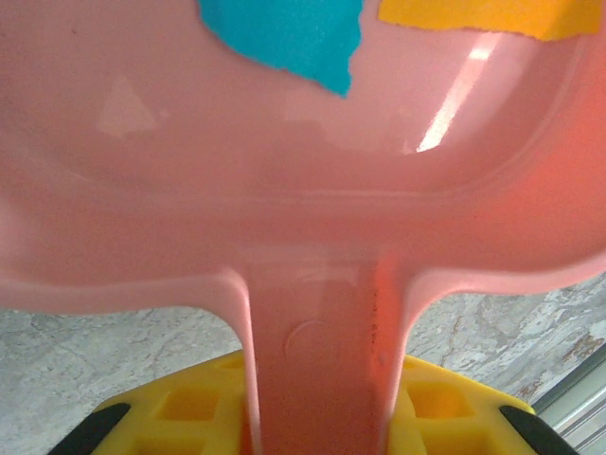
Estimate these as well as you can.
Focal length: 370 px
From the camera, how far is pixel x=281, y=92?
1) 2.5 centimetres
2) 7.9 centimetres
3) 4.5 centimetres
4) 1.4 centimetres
2)
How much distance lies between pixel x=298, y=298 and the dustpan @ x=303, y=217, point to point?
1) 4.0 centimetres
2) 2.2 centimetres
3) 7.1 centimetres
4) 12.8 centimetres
2)
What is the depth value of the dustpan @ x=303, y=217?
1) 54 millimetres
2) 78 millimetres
2)
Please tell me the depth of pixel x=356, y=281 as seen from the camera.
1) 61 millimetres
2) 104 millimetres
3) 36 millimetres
1)
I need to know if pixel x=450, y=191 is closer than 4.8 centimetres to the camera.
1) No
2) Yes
1)
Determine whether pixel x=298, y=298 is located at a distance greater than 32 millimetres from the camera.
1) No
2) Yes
2)
